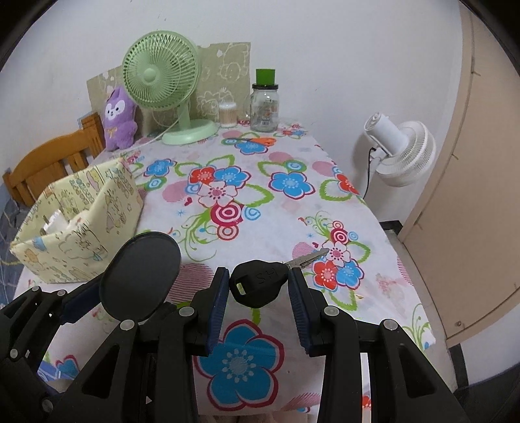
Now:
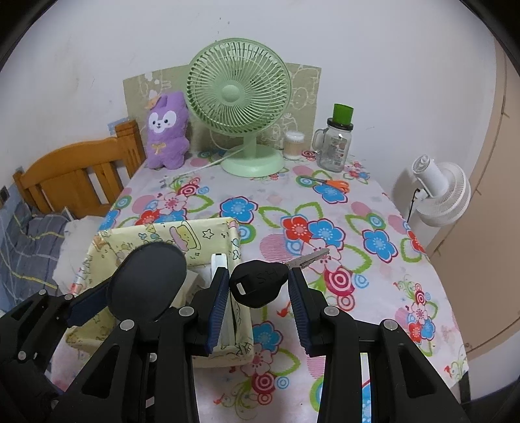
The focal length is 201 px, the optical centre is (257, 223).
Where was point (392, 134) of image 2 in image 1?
[338, 96]
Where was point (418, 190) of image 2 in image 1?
[374, 149]
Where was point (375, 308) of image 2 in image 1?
[265, 241]
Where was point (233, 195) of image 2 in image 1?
[160, 158]
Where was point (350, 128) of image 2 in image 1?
[275, 87]
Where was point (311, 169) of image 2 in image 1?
[241, 132]
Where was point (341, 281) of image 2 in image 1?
[229, 214]
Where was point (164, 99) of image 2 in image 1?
[117, 92]
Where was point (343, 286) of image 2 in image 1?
[229, 218]
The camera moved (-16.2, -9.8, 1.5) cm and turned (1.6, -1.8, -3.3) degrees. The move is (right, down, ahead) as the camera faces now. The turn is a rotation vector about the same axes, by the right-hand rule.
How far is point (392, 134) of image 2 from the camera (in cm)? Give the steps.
Same point in image 1: (338, 96)
Lens distortion: too large to triangulate
Depth by eye ≈ 57.1 cm
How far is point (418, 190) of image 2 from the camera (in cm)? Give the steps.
Same point in image 1: (374, 149)
Lens distortion: too large to triangulate
Depth by eye ≈ 57.7 cm
